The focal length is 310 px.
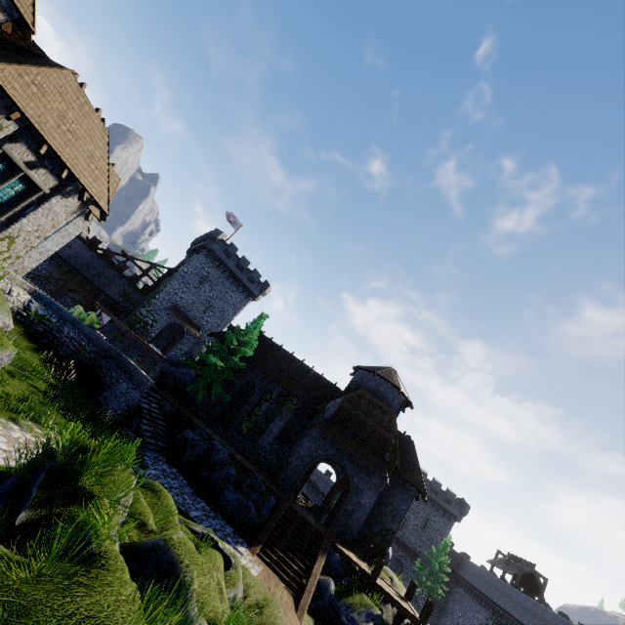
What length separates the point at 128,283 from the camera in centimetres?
3941

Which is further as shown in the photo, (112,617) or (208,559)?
(208,559)

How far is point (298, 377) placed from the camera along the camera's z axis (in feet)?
92.1

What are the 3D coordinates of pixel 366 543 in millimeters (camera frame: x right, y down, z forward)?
(3862, 16456, 22266)

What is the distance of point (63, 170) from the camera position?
14.2 meters

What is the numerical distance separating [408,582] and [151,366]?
1913 inches

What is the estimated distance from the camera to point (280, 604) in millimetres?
12664

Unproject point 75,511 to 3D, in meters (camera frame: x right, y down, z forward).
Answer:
(-3.94, 3.31, 5.20)

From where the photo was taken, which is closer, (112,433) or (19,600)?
(19,600)

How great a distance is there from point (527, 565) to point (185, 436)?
153ft

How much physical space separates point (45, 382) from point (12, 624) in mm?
15095

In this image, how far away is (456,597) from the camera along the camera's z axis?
46.0m

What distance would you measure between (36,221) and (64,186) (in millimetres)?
2096

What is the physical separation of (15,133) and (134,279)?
3040 cm

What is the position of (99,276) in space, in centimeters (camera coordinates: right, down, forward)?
(-2558, -427, 3747)

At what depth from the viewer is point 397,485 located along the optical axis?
2384 centimetres

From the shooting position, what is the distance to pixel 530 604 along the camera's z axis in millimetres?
33531

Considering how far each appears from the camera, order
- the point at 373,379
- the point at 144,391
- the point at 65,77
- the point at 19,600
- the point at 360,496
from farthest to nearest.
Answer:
the point at 373,379
the point at 360,496
the point at 144,391
the point at 65,77
the point at 19,600

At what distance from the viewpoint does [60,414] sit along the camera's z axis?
1238cm

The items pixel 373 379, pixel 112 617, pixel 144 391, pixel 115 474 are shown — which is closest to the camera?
pixel 112 617

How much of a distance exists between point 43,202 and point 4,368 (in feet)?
24.9

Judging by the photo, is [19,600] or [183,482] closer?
[19,600]

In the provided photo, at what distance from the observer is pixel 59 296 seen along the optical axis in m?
33.0
